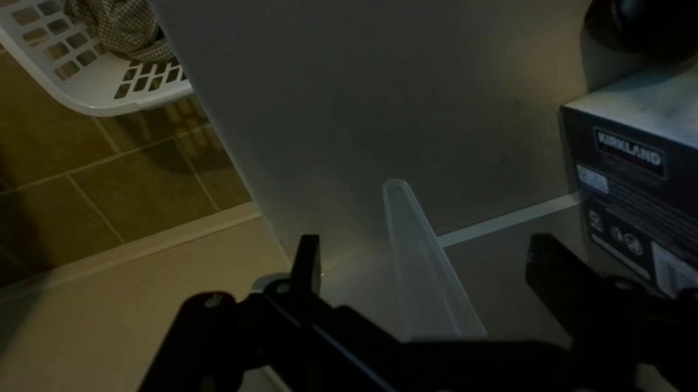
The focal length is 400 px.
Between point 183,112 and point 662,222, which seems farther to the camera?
point 183,112

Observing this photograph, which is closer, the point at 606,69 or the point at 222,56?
the point at 222,56

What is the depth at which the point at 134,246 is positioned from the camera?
3.868ft

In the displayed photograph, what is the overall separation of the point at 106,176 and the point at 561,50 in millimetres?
1143

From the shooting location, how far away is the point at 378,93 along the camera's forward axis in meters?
0.229

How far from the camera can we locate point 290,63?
8.36 inches

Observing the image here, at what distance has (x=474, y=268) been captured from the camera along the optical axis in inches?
11.97

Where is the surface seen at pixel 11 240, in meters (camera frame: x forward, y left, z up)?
(1.119, 0.952, -0.117)

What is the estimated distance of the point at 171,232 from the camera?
118.5cm

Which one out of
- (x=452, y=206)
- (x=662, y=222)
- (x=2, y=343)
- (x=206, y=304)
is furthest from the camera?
(x=2, y=343)

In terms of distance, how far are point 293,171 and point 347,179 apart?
0.035m

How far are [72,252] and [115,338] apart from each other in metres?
0.413

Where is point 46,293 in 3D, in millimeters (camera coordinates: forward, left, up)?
(1124, 857, -268)

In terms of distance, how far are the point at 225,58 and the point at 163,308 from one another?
0.912 m

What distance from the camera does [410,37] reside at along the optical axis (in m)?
0.213

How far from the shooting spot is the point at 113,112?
2.460 feet

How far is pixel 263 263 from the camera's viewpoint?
1.000m

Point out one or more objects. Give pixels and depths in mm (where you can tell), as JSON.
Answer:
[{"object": "jar", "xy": [422, 282]}, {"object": "Kirkland box", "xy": [622, 185], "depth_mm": 216}]
